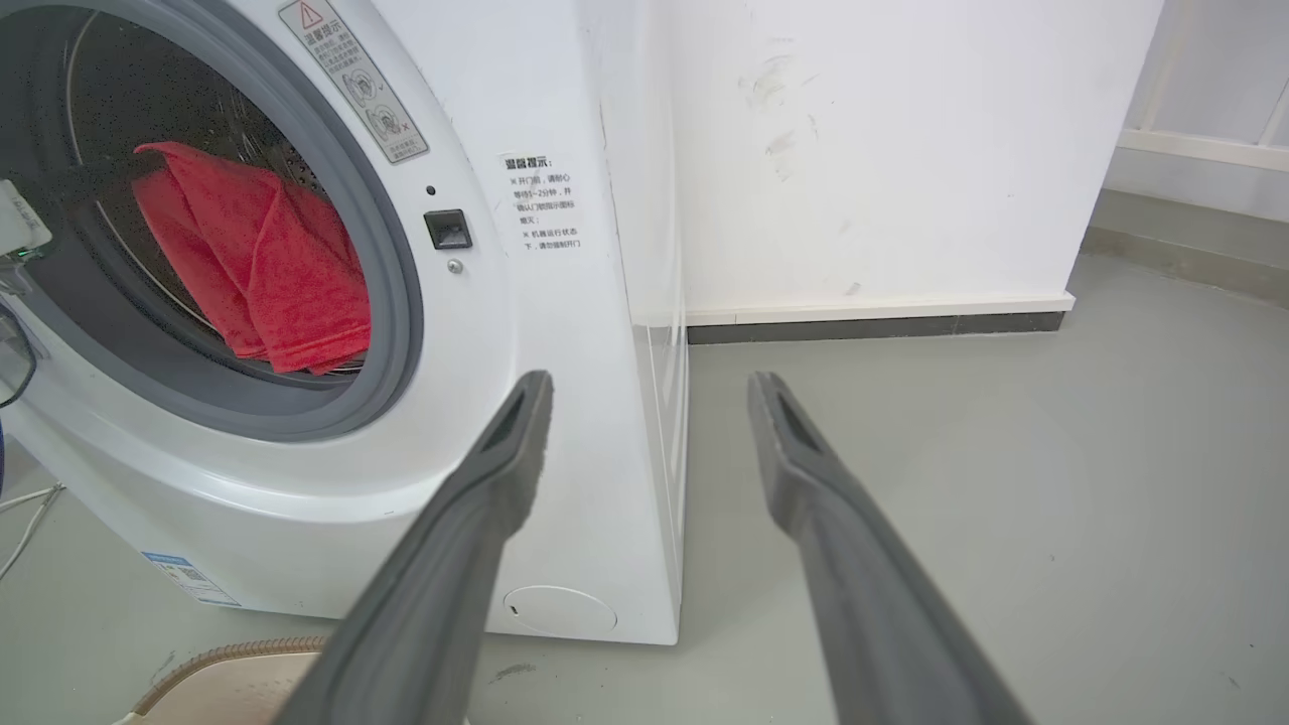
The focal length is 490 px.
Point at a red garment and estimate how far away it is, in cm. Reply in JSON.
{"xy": [253, 238], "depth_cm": 34.4}
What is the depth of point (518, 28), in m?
0.202
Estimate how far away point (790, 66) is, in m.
0.706
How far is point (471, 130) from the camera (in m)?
0.227
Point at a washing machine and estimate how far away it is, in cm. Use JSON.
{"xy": [463, 117], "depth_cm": 22.4}
